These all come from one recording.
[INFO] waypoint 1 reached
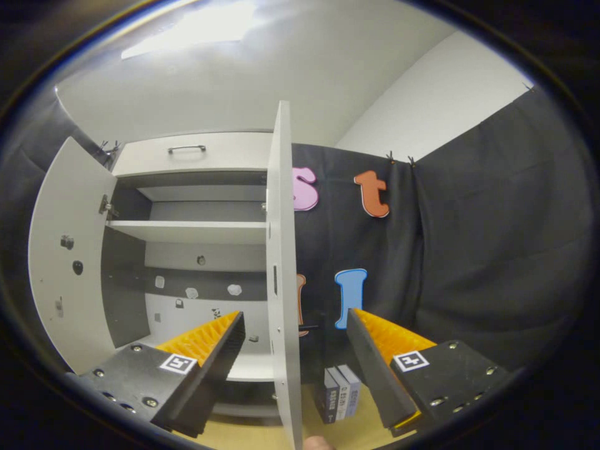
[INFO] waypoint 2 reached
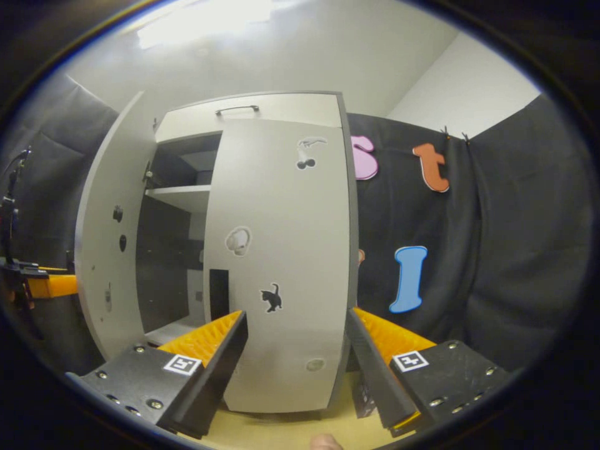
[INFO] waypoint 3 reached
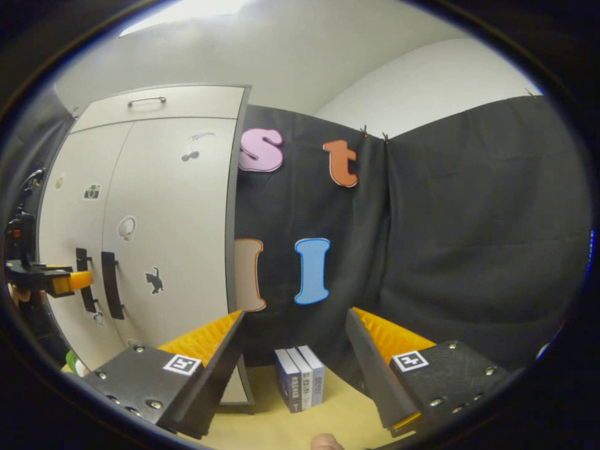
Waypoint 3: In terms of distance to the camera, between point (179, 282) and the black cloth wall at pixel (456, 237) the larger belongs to the black cloth wall at pixel (456, 237).
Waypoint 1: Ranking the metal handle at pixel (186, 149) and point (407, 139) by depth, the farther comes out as point (407, 139).
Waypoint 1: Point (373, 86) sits 139 cm from the camera.
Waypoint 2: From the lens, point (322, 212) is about 40 cm away.
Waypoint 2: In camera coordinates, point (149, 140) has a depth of 40 cm.
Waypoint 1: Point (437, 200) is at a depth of 79 cm.
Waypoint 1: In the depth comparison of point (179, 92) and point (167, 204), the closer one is point (167, 204).
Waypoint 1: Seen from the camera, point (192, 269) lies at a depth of 66 cm.
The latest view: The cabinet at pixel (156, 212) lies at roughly 32 cm from the camera.
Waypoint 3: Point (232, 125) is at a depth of 41 cm.
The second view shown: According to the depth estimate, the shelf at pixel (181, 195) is 45 cm from the camera.
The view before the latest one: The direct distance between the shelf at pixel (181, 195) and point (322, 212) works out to 36 cm.
